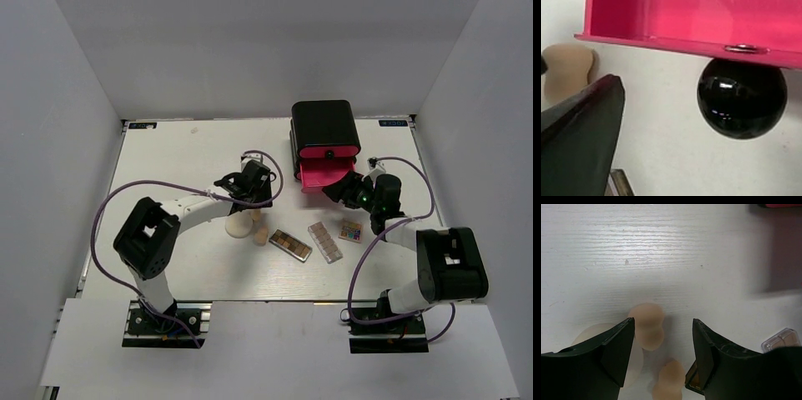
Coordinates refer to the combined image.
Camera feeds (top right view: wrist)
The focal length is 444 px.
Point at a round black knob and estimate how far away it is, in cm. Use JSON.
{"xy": [741, 96], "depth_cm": 14.1}
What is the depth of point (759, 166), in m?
0.237
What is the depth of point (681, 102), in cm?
28.5
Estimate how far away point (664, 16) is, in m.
0.201
